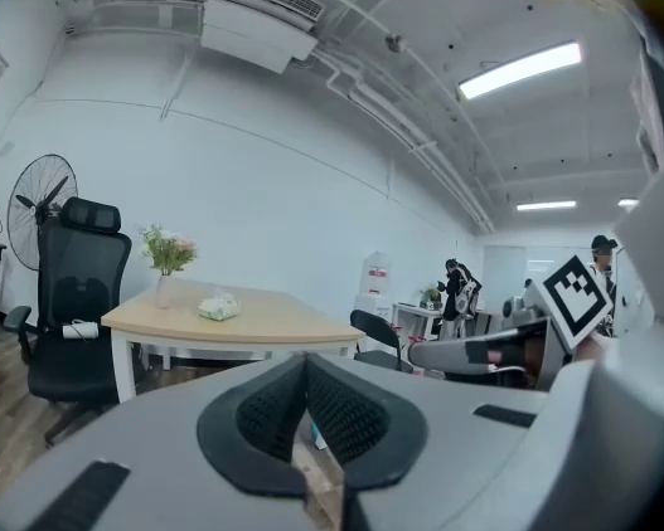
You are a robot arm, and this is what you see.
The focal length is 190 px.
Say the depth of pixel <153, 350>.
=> The depth is 1028 millimeters.
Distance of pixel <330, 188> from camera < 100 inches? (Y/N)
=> Y
